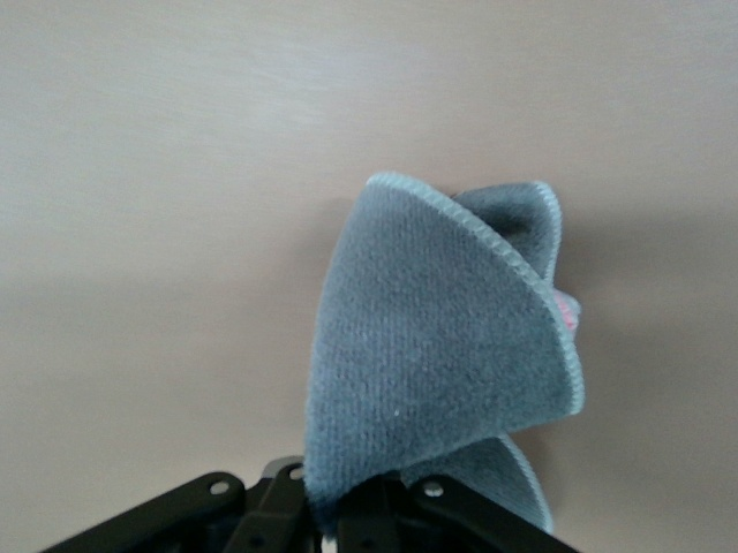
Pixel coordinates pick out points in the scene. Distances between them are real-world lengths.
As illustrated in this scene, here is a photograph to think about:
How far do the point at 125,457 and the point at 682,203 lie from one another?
30.6cm

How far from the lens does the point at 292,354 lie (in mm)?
222

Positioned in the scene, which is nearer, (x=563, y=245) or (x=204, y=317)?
(x=563, y=245)

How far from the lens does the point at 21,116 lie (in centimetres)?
20.7

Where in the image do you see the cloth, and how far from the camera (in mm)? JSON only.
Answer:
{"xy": [438, 357], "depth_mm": 130}

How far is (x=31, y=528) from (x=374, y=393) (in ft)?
0.918

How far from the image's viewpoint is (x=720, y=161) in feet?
0.591

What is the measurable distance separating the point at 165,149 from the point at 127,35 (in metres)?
0.050

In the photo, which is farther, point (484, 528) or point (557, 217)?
point (557, 217)

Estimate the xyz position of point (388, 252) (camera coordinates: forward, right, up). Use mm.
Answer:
(146, 5, 8)

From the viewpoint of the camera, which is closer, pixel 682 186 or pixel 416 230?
pixel 416 230

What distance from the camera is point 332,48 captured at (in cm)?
18.6

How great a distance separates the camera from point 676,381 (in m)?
0.204

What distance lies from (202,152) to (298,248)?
0.061 m

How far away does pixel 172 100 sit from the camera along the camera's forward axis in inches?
7.80

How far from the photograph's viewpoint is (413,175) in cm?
19.4

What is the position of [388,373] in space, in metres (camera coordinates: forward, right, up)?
(0.124, 0.004, -0.027)

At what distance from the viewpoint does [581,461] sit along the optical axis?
0.717 feet
